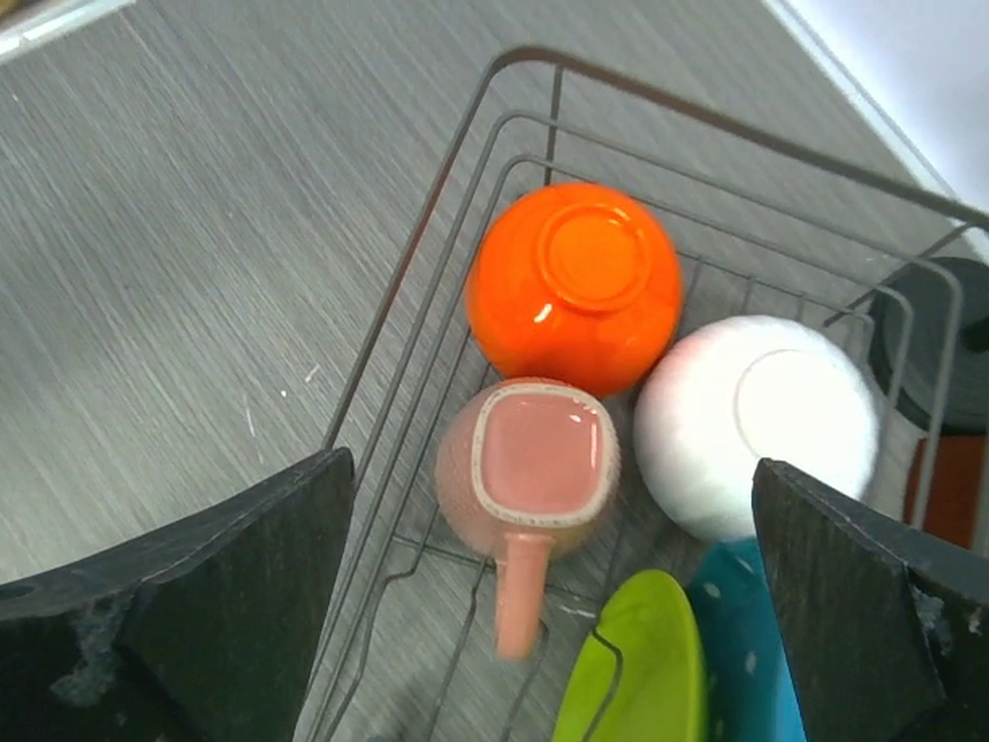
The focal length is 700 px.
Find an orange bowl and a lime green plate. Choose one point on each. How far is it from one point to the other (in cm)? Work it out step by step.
Orange bowl: pixel (576, 282), depth ≈ 30.7 cm
Lime green plate: pixel (640, 687), depth ≈ 26.5 cm
Difference in the image plane ≈ 16.3 cm
Depth difference = 30.7 - 26.5 = 4.2 cm
Distance = √(difference in the image plane² + depth difference²) = √(16.3² + 4.2²) = 16.8 cm
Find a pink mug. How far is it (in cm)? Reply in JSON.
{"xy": [527, 461], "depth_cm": 24.2}
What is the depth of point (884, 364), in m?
0.400
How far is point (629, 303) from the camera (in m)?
0.309
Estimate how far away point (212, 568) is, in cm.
9.2
